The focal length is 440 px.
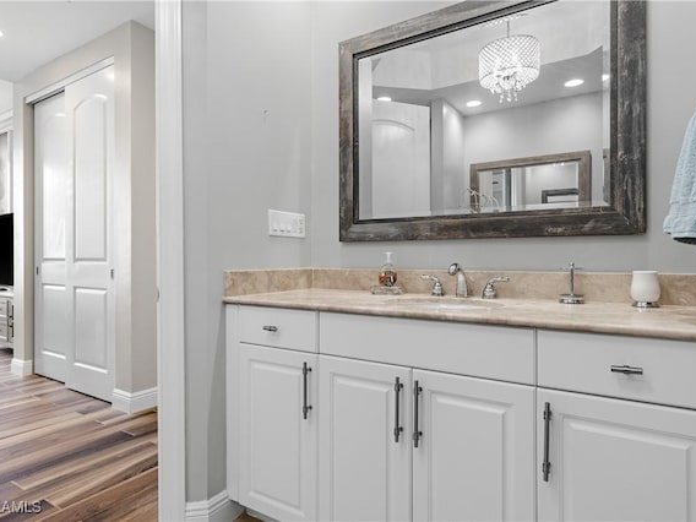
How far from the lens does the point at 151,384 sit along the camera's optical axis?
9.57 ft

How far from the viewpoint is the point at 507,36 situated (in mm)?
1690

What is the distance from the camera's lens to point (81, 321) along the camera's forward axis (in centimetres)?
318

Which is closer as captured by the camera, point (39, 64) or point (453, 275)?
point (453, 275)

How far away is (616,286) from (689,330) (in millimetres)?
603

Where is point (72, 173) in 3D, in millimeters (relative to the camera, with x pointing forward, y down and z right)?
(3221, -637, -1999)

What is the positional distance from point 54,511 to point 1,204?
4.79 meters

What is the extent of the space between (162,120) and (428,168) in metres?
1.04

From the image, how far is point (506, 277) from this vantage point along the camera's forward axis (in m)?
1.67

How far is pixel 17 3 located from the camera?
2.63 meters

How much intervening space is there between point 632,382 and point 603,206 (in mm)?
743

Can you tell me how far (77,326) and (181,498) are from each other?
2.19 meters

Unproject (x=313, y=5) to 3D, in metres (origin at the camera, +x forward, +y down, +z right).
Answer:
(2.15, -1.24, -0.17)

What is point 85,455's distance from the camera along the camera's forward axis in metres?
2.22

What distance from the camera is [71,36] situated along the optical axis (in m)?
3.00

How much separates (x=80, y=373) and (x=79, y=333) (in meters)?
0.28

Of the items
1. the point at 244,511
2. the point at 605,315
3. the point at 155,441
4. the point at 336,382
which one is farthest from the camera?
the point at 155,441

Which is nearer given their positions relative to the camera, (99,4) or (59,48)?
(99,4)

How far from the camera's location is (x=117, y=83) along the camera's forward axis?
2.88 m

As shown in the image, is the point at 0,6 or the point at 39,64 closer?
the point at 0,6

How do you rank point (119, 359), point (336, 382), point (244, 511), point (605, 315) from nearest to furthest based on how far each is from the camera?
1. point (605, 315)
2. point (336, 382)
3. point (244, 511)
4. point (119, 359)

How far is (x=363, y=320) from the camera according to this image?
135 cm

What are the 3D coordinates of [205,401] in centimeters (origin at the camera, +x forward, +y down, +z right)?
(160, 51, -51)
